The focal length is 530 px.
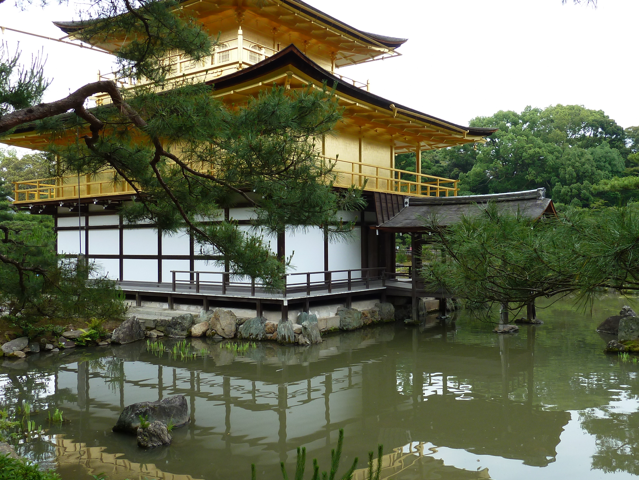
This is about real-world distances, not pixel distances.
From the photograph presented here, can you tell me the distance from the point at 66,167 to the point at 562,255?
5.23 m

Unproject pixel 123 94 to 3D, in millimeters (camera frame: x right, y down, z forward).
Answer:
(-2042, -1523, 5564)

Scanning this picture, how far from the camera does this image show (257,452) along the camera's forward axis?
6.15 metres

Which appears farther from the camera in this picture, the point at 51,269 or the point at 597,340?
the point at 597,340

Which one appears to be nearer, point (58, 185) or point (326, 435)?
point (326, 435)

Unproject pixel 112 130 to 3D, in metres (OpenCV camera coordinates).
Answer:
(-2.23, -1.18, 5.77)

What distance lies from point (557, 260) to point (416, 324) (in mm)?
11795

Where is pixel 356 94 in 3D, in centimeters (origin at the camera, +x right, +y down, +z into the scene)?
(95, -373, 1351)

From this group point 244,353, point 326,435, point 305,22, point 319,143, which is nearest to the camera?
point 326,435

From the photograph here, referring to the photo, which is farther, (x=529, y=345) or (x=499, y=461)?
(x=529, y=345)

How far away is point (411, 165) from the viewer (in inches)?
1291

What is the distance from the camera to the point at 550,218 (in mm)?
3296

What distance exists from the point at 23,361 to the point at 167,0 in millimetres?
8735

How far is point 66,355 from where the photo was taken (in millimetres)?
11591

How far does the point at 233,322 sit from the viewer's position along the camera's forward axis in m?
13.0

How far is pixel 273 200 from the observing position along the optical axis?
5.26 metres

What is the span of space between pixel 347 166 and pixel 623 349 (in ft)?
27.7

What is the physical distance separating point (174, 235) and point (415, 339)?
20.7 feet

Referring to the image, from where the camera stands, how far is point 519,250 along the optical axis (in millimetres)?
3088

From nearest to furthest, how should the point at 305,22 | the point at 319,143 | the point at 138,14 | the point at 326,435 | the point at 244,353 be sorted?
1. the point at 138,14
2. the point at 326,435
3. the point at 244,353
4. the point at 319,143
5. the point at 305,22

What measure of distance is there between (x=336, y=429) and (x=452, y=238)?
13.8 ft

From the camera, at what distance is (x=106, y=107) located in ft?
18.0

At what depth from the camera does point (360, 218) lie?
1590 centimetres
